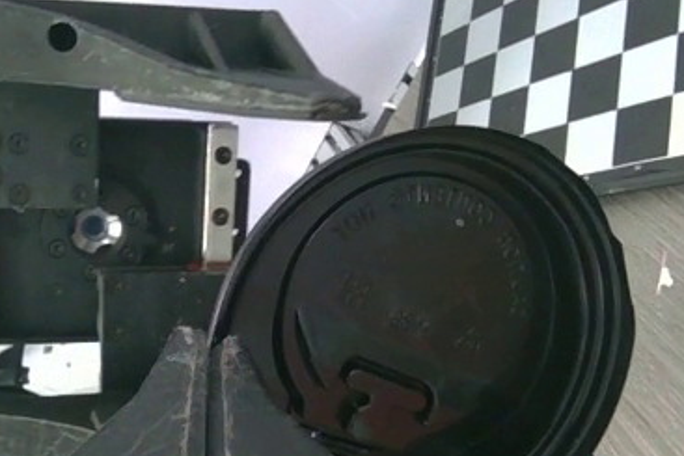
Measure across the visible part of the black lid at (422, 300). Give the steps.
Actual size: about 8.0 cm
Opposite edges: (221, 296), (631, 306)
Apparent size = sqrt((631 - 221)^2 + (306 - 296)^2) = 410 px
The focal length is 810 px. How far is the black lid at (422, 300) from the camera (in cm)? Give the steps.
Distance = focal length * actual size / apparent size = 810 * 8.0 / 410 = 15.8 cm
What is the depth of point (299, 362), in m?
0.151
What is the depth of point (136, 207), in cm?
25.8
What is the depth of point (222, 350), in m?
0.134
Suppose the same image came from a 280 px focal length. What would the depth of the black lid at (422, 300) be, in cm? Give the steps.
Distance = focal length * actual size / apparent size = 280 * 8.0 / 410 = 5.5 cm
